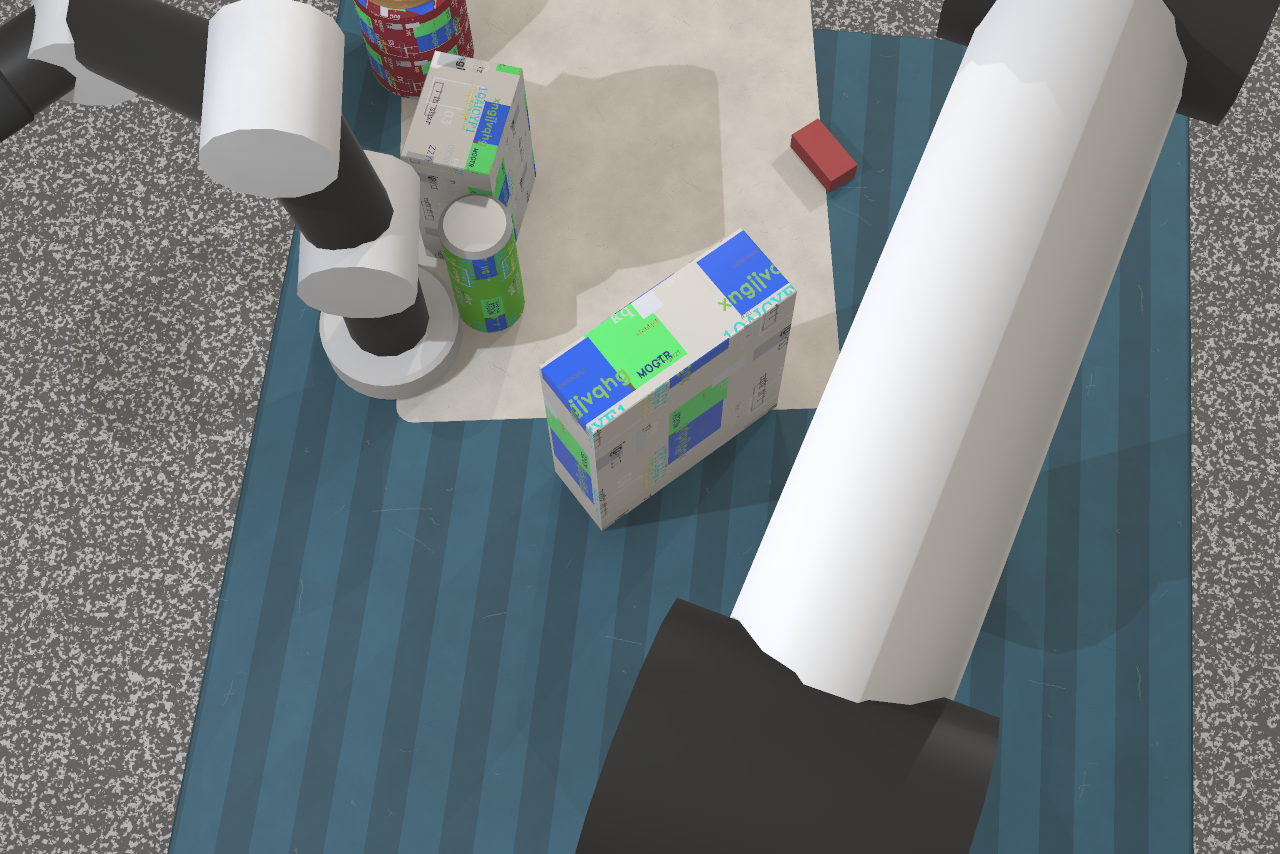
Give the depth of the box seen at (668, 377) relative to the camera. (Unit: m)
approx. 1.11 m
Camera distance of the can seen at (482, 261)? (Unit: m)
approx. 1.23 m
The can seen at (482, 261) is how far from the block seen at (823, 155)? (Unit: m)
approx. 0.31 m
